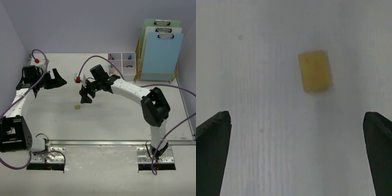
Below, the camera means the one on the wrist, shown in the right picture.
Question: how wide the block at pixel (x=315, y=71) is? Answer in a sentence.
Answer: I'd say 1.0 in.

